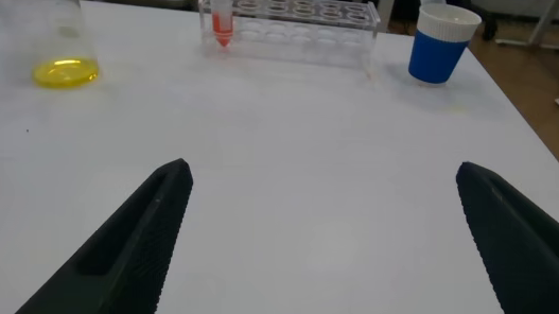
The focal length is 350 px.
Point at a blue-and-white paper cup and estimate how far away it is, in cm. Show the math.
Location: (448, 23)
Edge pixels: (417, 30), (461, 54)
Apparent span = sqrt((461 - 417)**2 + (54 - 30)**2) = 50 px
Actual span ~ 6.5 cm
Depth = focal length * actual span / apparent span = 350 * 6.5 / 50 = 45.5 cm
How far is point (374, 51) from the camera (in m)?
0.555
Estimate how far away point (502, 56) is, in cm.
252.3
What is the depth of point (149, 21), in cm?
56.3
